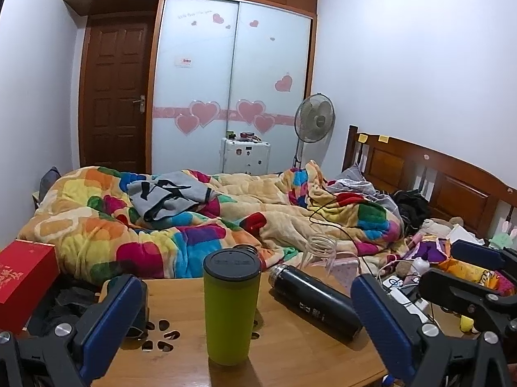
Prompt: What width must the gripper clear to close on the green cup? Give it in centimetres. Number only.
Response: 5.9

Prompt: Looking at this photo, what's the depth of the colourful blanket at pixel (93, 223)? Give it in centimetres. Number only.
Response: 64.3

Prompt: Give me the depth of the green cup. Give it in centimetres. Number only.
Response: 25.6

